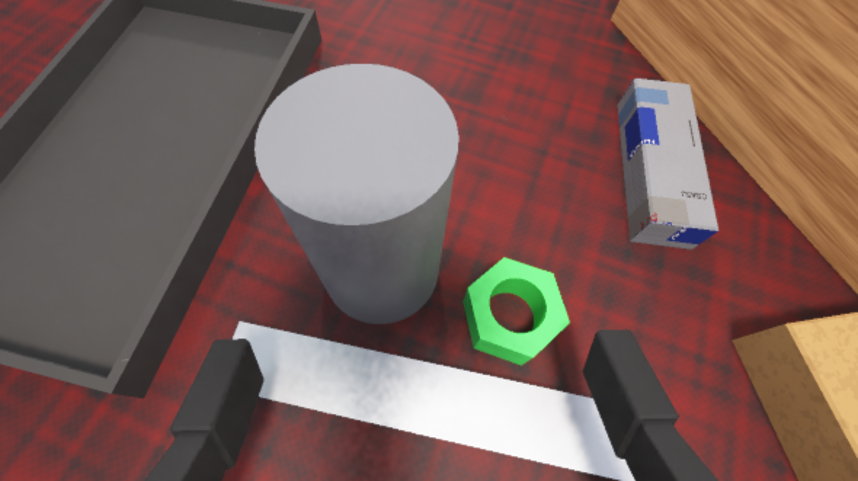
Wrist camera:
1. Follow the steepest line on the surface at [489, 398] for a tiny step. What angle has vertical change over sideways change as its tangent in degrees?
0
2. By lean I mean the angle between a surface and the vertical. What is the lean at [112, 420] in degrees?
90
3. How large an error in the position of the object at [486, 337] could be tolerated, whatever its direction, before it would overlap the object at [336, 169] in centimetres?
1.0
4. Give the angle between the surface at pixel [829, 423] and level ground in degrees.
89
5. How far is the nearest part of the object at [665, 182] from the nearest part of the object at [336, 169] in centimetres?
6.6
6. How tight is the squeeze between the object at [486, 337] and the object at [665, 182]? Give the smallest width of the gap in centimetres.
3.7
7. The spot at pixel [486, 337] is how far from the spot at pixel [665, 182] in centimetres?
7.9
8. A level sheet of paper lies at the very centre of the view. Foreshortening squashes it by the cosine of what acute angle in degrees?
26
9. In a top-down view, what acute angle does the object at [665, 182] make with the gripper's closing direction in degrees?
81
